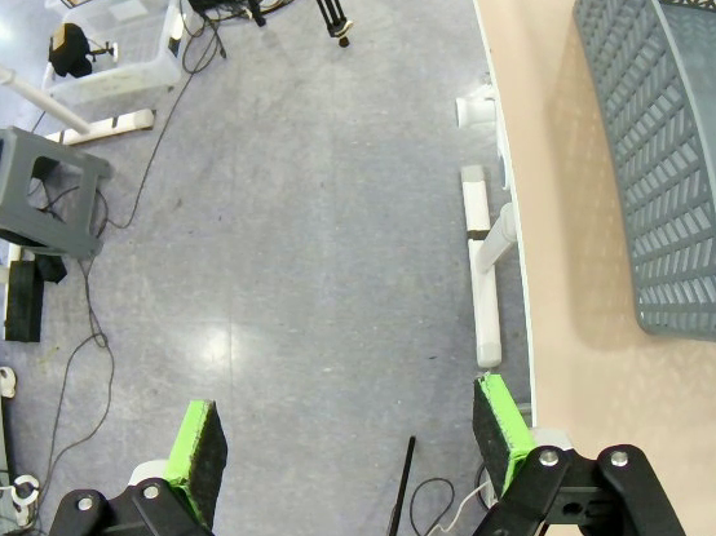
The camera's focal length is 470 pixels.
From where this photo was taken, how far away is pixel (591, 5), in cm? The depth is 27.6cm.
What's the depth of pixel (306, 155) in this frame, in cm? Approximately 126.7cm.
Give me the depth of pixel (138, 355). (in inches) I'd estimate 49.8in.
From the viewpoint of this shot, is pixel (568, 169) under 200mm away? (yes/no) No
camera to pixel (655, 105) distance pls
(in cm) Maybe 21.8cm.
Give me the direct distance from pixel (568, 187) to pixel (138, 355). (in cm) I'd say 128.8cm.
